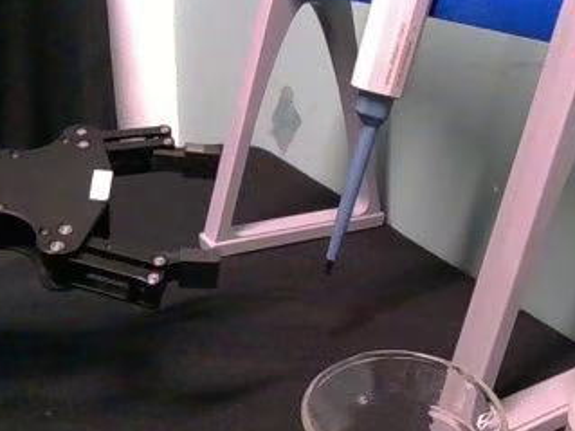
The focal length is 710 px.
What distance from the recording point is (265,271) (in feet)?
1.776

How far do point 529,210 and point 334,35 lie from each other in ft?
0.965

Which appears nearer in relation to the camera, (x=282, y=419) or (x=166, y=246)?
(x=282, y=419)

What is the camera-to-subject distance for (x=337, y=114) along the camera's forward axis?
0.698 metres

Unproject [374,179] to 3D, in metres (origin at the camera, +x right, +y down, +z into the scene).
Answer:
(0.078, -0.032, 0.633)

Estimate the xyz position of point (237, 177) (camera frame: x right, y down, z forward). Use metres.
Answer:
(-0.037, -0.028, 0.546)

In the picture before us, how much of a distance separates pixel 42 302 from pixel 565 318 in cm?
35.0

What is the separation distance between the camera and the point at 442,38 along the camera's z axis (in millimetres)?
537

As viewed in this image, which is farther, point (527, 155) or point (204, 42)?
point (204, 42)

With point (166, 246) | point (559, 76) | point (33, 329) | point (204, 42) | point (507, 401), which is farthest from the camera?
point (204, 42)

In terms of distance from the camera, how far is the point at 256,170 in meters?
0.770

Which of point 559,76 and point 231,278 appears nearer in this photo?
point 559,76

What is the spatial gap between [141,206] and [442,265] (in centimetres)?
28.0

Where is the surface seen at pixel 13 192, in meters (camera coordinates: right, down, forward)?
(-0.121, -0.010, 0.332)

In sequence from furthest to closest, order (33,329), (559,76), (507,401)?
(33,329)
(507,401)
(559,76)

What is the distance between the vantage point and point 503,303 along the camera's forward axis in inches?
12.31

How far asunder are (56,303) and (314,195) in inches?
11.44

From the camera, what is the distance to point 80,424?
0.374m

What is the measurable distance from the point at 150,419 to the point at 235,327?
0.327 ft

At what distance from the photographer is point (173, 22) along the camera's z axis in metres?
1.065

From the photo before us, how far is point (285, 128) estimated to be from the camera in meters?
0.804

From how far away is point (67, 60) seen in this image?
100.7cm

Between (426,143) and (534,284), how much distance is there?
0.153 metres
